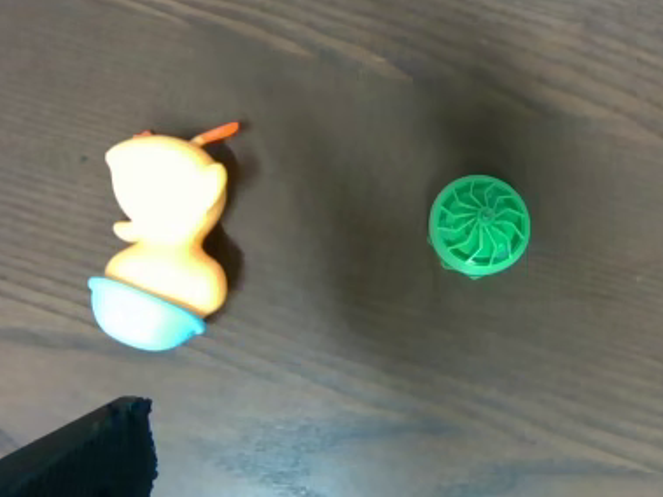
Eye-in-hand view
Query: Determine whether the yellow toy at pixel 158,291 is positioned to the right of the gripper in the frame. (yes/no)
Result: no
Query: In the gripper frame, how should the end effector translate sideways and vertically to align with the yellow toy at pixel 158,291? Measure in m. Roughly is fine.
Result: To line the gripper up with the yellow toy at pixel 158,291 in its own frame, it should move 0.11 m to the left and 0.06 m down.
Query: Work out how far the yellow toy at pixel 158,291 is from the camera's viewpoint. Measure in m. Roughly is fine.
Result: The yellow toy at pixel 158,291 sits about 0.25 m away.
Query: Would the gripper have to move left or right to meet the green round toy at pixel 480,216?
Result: The green round toy at pixel 480,216? right.
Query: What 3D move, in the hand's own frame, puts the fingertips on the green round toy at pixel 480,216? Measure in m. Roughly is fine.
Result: The TCP reaches the green round toy at pixel 480,216 after a tool-frame translation of 0.03 m to the right, 0.05 m down and 0.19 m forward.
